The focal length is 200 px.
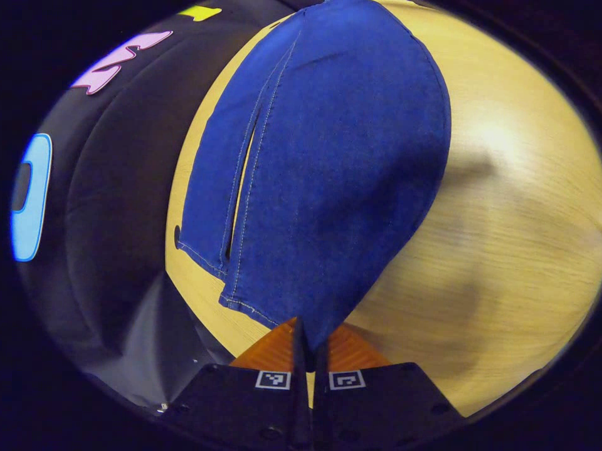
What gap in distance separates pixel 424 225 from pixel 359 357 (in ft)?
0.28

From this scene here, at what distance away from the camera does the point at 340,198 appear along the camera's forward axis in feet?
0.42

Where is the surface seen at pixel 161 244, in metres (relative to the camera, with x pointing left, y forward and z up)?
(0.336, 0.396, -0.050)

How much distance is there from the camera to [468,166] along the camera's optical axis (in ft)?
0.26

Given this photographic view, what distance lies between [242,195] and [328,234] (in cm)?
10.4

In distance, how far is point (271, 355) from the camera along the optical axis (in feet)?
0.26

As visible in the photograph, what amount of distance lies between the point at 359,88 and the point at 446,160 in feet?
0.31

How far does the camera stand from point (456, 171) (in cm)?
8.4

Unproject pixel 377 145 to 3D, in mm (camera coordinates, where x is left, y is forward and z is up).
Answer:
(-47, 111, 58)

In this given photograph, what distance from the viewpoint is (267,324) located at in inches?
6.52

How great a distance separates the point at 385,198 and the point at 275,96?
17.7cm

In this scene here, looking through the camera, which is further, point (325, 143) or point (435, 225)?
point (325, 143)

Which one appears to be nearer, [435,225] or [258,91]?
[435,225]

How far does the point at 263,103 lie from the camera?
0.19 m

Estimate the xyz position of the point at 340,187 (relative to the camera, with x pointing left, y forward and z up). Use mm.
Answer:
(-26, 129, 29)

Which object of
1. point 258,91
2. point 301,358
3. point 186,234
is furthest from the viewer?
point 186,234

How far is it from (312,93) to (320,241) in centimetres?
15.1

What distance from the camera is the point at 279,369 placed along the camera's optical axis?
67mm

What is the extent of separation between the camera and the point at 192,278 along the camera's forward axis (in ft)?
0.97

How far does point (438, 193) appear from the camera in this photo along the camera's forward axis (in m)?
0.09

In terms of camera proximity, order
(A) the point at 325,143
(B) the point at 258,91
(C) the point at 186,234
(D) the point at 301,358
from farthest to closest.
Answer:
(C) the point at 186,234 → (B) the point at 258,91 → (A) the point at 325,143 → (D) the point at 301,358

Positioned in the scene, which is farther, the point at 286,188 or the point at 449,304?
the point at 286,188
